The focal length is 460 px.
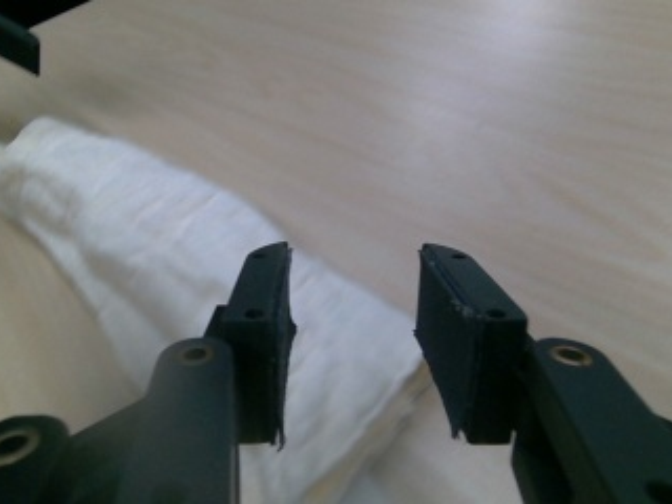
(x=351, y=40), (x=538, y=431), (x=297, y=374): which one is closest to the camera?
(x=538, y=431)

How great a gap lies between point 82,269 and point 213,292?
82mm

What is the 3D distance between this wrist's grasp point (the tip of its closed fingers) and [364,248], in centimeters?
9.2

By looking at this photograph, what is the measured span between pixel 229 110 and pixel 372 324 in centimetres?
19.1

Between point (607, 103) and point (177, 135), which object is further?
point (177, 135)

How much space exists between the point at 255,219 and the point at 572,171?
15.2 centimetres

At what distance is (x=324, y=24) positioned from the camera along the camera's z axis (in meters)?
0.364

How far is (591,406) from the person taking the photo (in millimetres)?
59

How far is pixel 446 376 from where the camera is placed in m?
0.084

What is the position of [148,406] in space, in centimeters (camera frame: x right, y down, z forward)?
(-2.4, 2.0, 5.8)

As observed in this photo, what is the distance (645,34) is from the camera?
28.6 cm

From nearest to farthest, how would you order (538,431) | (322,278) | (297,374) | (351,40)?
(538,431)
(297,374)
(322,278)
(351,40)

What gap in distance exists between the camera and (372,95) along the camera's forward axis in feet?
0.936

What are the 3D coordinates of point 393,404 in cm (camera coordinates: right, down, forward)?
(1.9, 5.2, 15.7)

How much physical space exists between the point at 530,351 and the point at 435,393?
0.092 m

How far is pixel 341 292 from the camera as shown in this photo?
19.0cm

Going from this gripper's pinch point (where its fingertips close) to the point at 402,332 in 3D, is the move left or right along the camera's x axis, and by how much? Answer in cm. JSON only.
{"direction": "right", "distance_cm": 2.1}

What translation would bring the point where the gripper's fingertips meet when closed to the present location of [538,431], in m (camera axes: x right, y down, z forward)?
(0.026, 0.020, -0.044)

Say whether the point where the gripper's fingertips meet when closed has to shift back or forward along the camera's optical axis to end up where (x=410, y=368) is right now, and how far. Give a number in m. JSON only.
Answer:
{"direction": "forward", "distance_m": 0.051}

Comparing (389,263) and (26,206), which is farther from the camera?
(26,206)

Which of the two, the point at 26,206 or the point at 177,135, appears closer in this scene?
the point at 26,206

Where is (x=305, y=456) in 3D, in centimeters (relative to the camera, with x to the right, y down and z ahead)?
(-1.0, 6.7, 14.8)

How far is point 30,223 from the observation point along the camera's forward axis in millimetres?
252

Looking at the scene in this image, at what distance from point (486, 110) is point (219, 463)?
25.3 cm

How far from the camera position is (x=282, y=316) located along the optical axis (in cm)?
8.3

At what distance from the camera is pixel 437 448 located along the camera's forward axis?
0.146 m

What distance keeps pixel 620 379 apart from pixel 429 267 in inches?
1.47
